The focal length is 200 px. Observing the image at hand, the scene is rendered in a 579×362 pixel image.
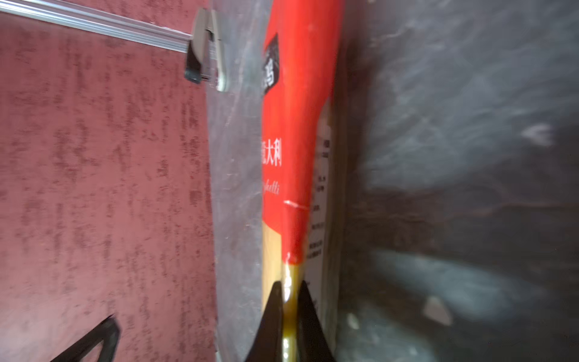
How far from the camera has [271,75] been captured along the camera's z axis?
9.6 centimetres

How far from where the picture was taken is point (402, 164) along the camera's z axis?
0.08m

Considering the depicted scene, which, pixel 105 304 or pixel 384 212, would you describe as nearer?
pixel 384 212

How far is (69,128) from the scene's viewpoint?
459 mm

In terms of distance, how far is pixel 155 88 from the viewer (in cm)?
55.2

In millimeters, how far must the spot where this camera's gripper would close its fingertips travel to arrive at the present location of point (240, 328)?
281

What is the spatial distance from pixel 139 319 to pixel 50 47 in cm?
61.8

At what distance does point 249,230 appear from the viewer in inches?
10.12

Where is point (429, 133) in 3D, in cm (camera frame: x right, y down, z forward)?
(5.1, -1.4, 7.3)

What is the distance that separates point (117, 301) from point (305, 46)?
0.63 metres

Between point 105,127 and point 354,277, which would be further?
point 105,127

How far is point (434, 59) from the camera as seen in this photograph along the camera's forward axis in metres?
0.07

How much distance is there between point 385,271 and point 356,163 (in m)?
0.05

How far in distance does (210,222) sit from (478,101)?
0.59 metres

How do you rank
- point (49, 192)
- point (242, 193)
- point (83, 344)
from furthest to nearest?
point (49, 192) → point (242, 193) → point (83, 344)

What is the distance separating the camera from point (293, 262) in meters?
0.08

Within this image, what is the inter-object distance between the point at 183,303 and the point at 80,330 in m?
0.19

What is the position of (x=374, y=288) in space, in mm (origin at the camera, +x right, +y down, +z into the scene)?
(41, 49, 95)

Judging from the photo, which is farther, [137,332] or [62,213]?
[137,332]

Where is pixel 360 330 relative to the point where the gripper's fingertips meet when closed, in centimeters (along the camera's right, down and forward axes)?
(3.9, 2.3, 0.9)

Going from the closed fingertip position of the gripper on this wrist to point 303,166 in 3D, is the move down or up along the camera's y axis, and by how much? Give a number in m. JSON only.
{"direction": "up", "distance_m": 0.054}

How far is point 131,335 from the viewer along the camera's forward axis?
0.46 metres

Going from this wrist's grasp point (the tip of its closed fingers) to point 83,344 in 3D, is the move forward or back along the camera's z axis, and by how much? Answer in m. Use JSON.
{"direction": "forward", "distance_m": 0.062}

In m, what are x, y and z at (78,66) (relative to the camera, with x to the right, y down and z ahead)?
(-0.491, -0.241, 0.481)

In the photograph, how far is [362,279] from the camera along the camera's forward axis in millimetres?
101

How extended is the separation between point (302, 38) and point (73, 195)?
1.995 feet

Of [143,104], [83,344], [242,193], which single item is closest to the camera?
[83,344]
